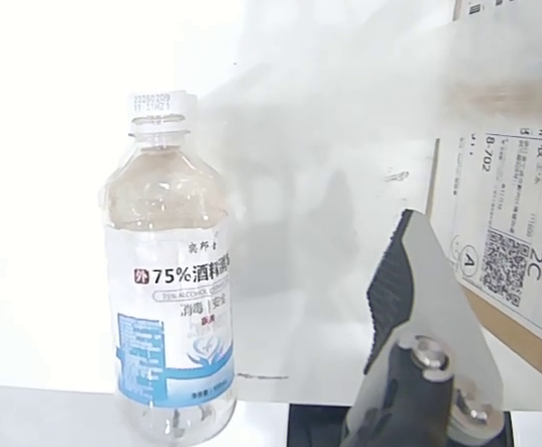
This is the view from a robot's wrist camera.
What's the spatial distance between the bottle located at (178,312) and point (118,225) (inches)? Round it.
Straight line: 2 inches.

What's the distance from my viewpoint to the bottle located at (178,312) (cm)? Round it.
Roughly 22 centimeters from the viewpoint.

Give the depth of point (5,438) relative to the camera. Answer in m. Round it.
It's about 0.94 meters away.

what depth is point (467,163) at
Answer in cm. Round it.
It's about 27 centimeters away.

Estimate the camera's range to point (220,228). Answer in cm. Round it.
About 22 centimeters.

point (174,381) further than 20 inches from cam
No.

